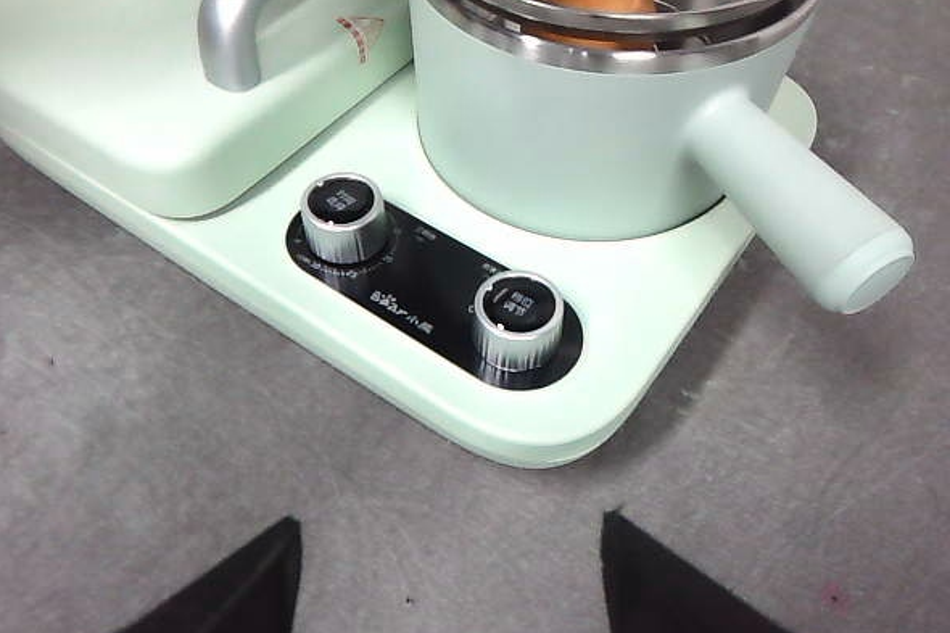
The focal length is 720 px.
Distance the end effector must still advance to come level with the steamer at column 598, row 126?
16.4 cm
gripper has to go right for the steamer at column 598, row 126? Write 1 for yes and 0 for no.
1
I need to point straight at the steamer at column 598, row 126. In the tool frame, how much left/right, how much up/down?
right by 5.2 cm, then up by 5.8 cm
